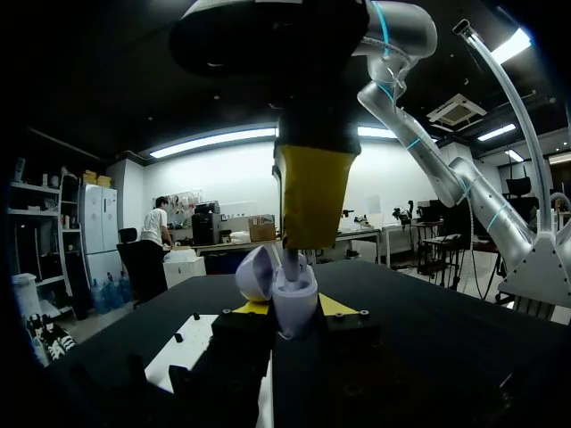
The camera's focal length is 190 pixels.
Prompt: Nearer to camera: the point at (161, 307), or the point at (187, 237)?
Response: point at (161, 307)

Prompt: If I drew a straight line from the point at (170, 138) to the point at (161, 307), how long would it be? Use cm. Round it.
Response: 362

Prompt: If I'm looking through this camera, how far away is the point at (184, 120)? Use cm. Round it.
Response: 269

Prompt: Work out how far the point at (170, 138) is from the camera's viewpoint. Use cm. Round it.
Response: 267

Prompt: Quick sanity check: the point at (293, 385) more than 6.5 centimetres out from the camera? Write 1 for yes and 0 for no.
Response: 1

Prompt: Between the point at (184, 120) and the point at (187, 237), what's the distance? Use cm. Round it.
Response: 223

Prompt: I'd like the distance from the camera to the point at (189, 309). Use cm. Round it.
Response: 33

